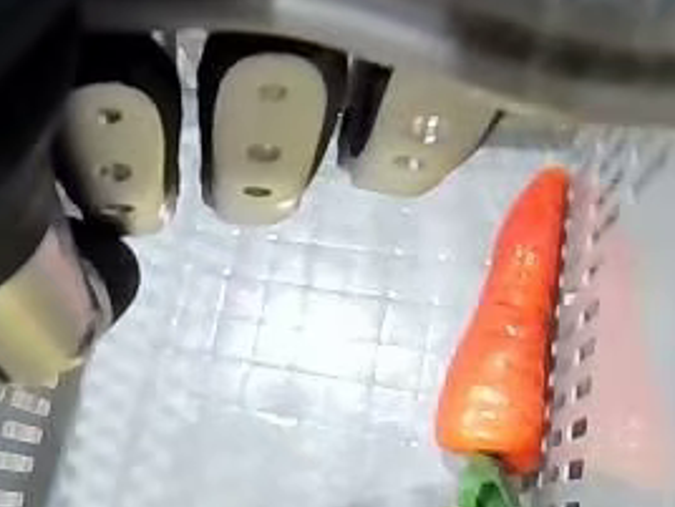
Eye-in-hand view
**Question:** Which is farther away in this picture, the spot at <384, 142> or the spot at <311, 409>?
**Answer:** The spot at <311, 409>

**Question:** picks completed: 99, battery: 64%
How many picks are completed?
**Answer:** 99 picks

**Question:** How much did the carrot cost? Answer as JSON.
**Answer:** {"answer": "can't tell from the photo"}

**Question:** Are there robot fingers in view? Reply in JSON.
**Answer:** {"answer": "yes"}

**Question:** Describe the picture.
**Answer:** Dark robot fingers with pale pads reach over a light, perforated basket holding an orange carrot with a green top.

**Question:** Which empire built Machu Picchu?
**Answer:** The Inca Empire

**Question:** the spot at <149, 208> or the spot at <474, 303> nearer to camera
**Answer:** The spot at <149, 208>

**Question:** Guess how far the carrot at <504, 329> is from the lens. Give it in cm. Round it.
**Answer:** About 33 cm

